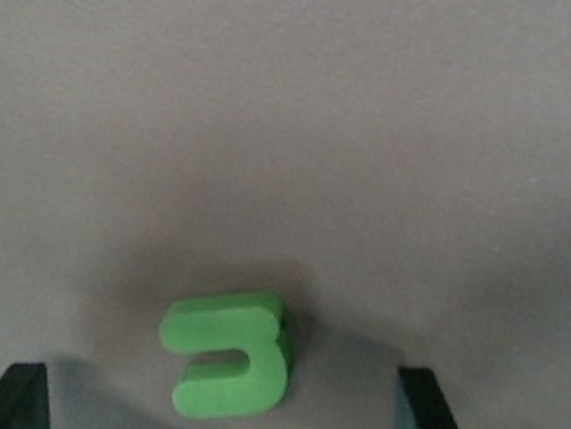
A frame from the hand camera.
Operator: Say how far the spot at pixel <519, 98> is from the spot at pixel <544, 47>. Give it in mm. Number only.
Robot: 10
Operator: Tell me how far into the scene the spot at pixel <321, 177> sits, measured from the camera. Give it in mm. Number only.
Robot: 148
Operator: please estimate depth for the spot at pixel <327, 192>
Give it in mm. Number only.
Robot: 149
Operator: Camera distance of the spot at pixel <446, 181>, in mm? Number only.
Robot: 147
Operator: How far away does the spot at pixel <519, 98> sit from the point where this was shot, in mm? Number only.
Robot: 141
